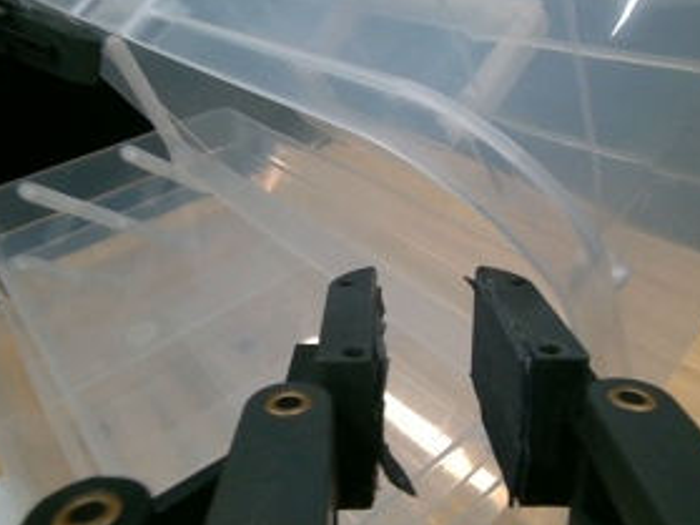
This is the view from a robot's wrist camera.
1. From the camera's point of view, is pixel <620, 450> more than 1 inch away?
yes
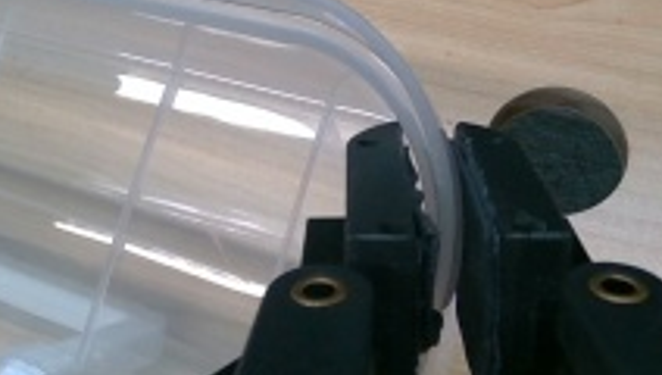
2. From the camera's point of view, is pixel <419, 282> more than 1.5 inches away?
yes
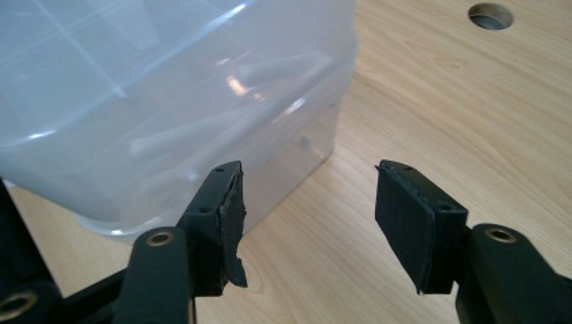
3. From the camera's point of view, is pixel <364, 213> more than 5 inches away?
yes
